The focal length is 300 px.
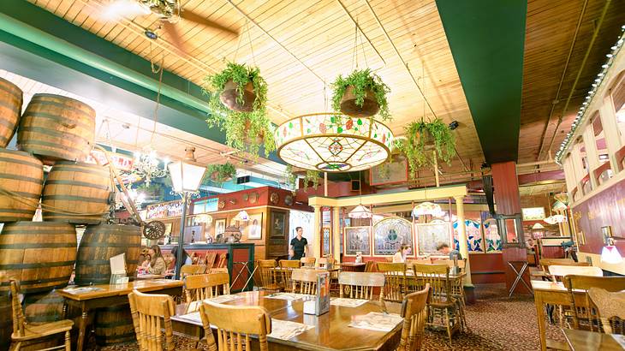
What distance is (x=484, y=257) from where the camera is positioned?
404 inches

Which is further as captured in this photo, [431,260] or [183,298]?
[431,260]

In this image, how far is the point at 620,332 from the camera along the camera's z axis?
279 cm

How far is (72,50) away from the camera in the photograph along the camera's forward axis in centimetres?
396

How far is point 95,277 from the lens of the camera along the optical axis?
339 centimetres

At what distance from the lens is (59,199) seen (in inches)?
128

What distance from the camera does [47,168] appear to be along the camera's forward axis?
14.7ft

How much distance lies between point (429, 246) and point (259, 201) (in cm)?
582

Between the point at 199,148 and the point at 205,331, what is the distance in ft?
26.0

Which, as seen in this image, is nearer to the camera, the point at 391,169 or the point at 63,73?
the point at 63,73

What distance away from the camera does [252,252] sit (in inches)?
268

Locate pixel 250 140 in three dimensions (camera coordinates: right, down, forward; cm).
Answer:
(-99, -55, 476)

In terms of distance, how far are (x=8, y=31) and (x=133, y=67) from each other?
4.45 ft

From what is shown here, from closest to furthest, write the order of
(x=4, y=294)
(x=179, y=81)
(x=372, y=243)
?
(x=4, y=294)
(x=179, y=81)
(x=372, y=243)

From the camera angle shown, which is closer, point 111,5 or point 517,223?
point 111,5

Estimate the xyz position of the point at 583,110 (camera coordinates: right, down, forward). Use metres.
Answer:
(4.60, -1.11, 5.08)

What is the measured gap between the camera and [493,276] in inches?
401

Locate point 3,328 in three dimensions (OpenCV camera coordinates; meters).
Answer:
(-2.88, 1.43, 2.79)

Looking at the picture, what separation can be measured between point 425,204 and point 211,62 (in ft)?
18.8

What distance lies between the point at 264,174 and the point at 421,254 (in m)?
6.57

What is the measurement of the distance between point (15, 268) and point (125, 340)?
142cm

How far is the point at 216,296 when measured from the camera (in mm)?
2906

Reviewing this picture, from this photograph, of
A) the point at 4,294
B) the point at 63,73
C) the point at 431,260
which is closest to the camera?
the point at 4,294
